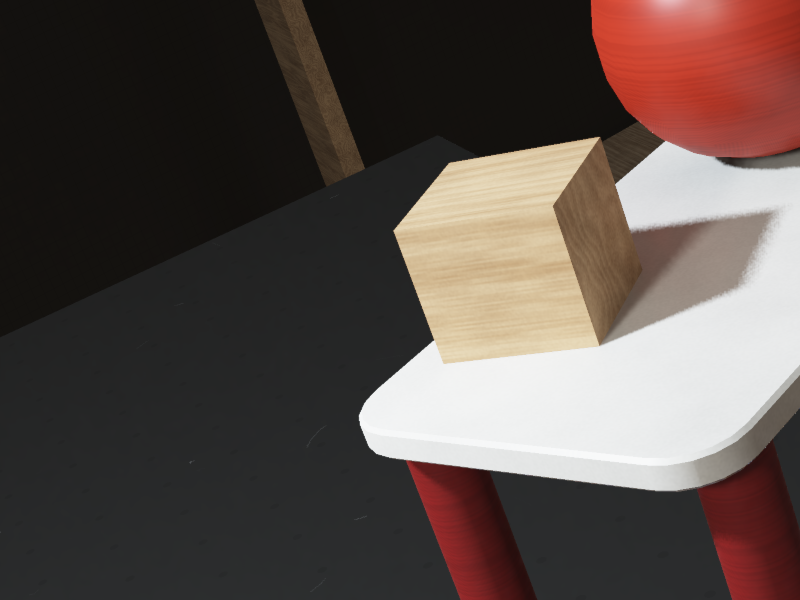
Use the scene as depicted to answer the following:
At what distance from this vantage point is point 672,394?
38.0 centimetres

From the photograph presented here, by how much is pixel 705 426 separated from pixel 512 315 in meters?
0.07

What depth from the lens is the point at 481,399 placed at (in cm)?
40.8

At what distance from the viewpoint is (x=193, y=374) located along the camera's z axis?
110.3 cm

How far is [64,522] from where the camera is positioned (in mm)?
980

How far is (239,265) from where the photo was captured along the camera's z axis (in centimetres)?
124.6

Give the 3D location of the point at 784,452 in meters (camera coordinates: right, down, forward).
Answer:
(0.169, 0.067, 0.799)

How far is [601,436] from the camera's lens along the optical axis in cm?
37.5

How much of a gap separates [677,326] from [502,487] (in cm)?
45.6

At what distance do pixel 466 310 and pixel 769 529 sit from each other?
90mm

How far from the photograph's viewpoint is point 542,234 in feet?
1.32

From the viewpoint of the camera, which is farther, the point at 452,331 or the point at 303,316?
the point at 303,316

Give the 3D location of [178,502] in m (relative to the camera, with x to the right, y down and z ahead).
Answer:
(-0.116, 0.106, 0.956)

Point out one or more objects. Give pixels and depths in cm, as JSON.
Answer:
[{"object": "block", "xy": [521, 252], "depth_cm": 40.7}]

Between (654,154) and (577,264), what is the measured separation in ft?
0.36

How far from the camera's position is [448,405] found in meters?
0.41

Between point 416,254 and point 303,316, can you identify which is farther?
point 303,316

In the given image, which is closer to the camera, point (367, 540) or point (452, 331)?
point (452, 331)
